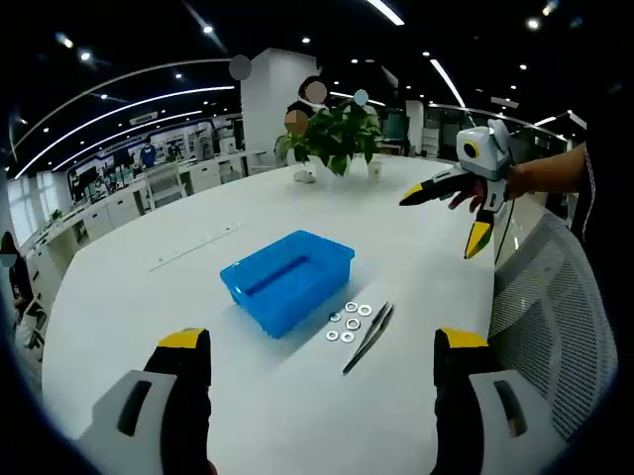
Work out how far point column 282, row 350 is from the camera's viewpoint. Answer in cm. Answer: ~21.7 centimeters.
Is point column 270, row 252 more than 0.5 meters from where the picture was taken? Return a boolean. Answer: False
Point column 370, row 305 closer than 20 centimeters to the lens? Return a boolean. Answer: False
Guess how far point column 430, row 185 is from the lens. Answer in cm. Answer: ~29.4 centimeters.
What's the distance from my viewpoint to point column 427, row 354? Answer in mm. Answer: ~192 millimeters.
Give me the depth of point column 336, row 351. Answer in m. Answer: ~0.214 meters.
